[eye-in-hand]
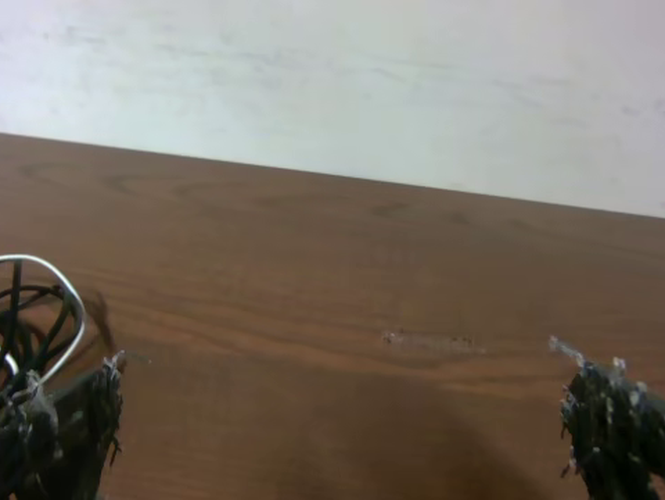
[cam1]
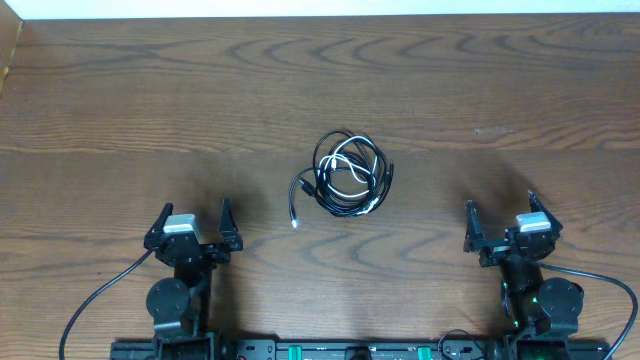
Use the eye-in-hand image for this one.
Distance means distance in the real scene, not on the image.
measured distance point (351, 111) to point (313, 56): 8 cm
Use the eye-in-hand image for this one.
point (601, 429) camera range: 8 cm
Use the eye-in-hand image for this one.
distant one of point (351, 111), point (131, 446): point (351, 111)
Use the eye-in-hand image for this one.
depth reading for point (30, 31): 58 cm
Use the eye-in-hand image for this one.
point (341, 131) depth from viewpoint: 59 cm
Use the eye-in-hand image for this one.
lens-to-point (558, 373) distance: 34 cm
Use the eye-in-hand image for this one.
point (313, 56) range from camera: 55 cm
